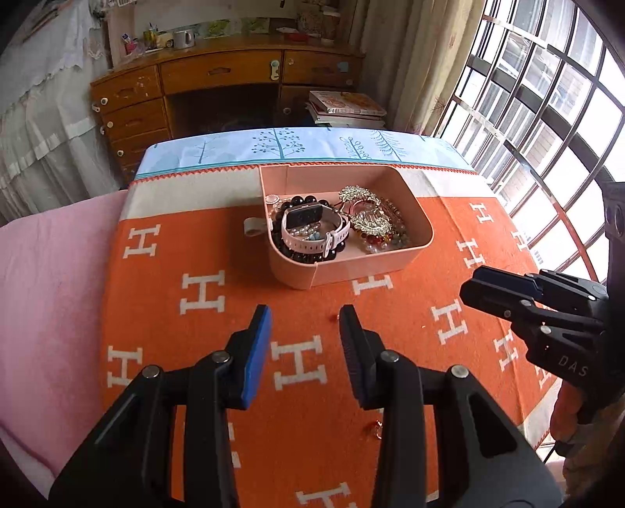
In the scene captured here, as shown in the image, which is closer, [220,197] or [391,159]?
[220,197]

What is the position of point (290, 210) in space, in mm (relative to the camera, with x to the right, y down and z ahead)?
(-17, -36, 244)

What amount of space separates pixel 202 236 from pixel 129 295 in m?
0.108

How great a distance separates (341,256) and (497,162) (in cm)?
72.9

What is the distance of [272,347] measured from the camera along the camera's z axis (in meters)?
0.198

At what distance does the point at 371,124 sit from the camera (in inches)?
30.76

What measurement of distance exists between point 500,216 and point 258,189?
44.0cm

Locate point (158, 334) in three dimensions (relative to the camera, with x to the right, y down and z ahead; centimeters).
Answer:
(-14.2, 8.6, 18.6)

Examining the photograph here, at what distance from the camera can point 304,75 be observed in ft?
2.644

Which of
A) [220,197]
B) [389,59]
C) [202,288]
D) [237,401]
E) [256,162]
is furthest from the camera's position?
[389,59]

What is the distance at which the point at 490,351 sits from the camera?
20.6 cm

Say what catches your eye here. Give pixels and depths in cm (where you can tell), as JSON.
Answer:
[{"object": "orange blanket", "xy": [164, 297], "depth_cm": 20.7}, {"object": "pink tray", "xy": [390, 266], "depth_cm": 23.9}, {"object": "small ring", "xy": [377, 425]}, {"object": "white-strapped watch", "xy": [308, 230], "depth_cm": 26.3}, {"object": "silver rhinestone hair comb", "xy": [366, 212], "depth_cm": 26.7}, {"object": "pink sheet", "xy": [47, 273]}]

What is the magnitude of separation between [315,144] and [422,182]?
0.618ft

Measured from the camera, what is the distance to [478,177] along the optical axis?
40.8 cm

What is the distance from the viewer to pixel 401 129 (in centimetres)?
68.9

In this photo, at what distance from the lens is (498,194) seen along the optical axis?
23.75 inches

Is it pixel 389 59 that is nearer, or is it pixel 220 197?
pixel 220 197

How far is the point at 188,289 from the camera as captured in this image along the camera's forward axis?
0.709 ft
